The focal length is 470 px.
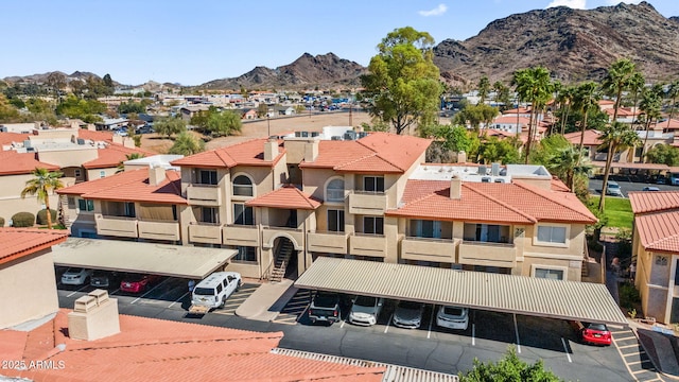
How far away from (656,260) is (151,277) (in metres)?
34.5

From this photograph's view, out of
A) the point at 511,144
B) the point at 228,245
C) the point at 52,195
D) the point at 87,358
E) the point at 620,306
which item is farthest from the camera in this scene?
the point at 511,144

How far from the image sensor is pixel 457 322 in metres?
28.2

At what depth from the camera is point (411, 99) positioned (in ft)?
207

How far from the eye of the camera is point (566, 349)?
26.1 m

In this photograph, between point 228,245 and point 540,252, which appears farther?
point 228,245

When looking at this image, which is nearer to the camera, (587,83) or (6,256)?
(6,256)

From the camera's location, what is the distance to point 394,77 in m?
66.0

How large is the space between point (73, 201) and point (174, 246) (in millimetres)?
12504

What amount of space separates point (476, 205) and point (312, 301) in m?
12.7

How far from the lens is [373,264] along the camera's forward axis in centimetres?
3234

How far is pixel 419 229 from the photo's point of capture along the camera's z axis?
1307 inches

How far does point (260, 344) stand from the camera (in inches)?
665

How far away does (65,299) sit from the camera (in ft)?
109

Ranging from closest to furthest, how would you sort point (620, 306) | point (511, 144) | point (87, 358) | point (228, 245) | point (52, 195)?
point (87, 358) < point (620, 306) < point (228, 245) < point (52, 195) < point (511, 144)

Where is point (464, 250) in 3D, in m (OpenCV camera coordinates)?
(8.26, 3.97, 31.45)

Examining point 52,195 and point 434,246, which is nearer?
point 434,246

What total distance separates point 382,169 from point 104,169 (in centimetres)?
3857

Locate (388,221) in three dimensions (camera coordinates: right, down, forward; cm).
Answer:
(347, 213, 3341)

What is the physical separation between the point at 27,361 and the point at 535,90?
57.7 metres

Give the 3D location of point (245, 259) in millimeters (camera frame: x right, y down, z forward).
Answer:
(-7383, 5381, 37344)

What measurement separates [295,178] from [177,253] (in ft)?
35.9

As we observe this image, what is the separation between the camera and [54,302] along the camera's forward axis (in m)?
18.9
